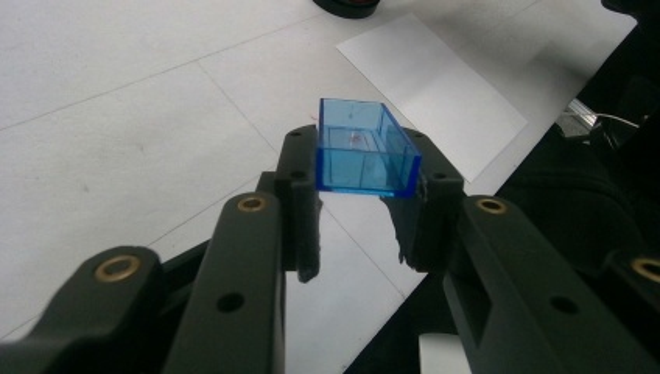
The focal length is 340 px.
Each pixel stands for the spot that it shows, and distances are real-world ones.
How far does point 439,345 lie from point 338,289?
0.09 meters

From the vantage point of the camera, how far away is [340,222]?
0.20 m

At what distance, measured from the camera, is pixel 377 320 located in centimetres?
18.0

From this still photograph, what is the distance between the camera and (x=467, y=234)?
0.250ft

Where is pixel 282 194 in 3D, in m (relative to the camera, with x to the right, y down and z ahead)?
(-0.012, 0.002, 0.085)

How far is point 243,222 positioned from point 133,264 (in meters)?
0.02

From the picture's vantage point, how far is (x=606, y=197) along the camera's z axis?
24.7 centimetres

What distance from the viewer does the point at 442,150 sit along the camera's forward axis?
251mm

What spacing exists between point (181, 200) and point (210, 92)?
7.6cm

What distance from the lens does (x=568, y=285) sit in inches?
2.21

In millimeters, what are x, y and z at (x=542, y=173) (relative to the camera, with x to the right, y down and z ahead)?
(178, -11, 282)

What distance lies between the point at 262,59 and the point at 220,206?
0.382 ft

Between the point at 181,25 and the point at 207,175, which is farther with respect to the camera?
the point at 181,25

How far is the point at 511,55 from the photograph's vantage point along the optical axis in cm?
34.0

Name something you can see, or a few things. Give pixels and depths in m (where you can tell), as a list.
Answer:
- sheet [431, 81]: 0.284 m
- cap [360, 144]

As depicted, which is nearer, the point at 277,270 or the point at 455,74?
the point at 277,270

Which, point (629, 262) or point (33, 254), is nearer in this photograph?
point (629, 262)

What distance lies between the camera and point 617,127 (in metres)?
0.76
